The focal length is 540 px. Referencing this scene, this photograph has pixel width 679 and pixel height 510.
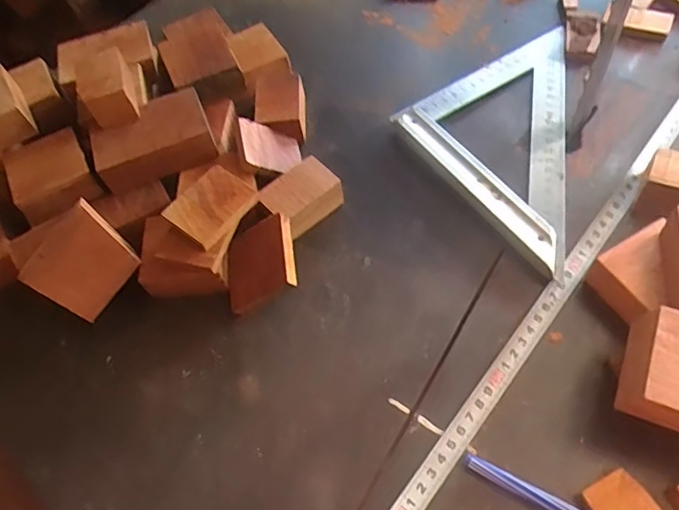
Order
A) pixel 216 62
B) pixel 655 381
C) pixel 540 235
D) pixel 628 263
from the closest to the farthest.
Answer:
1. pixel 655 381
2. pixel 628 263
3. pixel 540 235
4. pixel 216 62

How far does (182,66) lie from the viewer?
426 millimetres

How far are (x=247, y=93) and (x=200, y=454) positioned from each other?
287mm

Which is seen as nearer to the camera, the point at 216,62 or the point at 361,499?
the point at 361,499

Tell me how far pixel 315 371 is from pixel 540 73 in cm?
31.5

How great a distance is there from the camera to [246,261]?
1.239ft

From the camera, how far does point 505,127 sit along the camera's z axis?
43.4cm

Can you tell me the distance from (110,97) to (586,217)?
0.354 metres

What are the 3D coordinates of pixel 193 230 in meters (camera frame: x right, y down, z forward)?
(-0.098, -0.016, 0.364)

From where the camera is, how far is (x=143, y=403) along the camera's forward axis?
0.349 m

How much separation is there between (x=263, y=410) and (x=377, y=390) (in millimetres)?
73

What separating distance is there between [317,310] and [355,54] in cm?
26.2

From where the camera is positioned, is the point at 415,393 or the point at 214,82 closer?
the point at 415,393

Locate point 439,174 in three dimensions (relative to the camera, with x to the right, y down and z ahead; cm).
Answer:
(7.7, -6.2, 41.3)

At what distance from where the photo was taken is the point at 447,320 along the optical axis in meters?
0.356

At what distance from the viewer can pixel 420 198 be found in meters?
0.410

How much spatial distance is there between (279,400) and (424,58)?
0.329m

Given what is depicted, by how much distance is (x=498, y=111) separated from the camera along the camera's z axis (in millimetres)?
444

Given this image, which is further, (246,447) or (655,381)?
(246,447)

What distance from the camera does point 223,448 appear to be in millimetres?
332

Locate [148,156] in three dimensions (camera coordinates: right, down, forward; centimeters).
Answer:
(-14.0, -7.2, 39.4)

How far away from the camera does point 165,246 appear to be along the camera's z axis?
14.78 inches

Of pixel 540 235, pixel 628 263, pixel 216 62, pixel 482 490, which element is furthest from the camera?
pixel 216 62
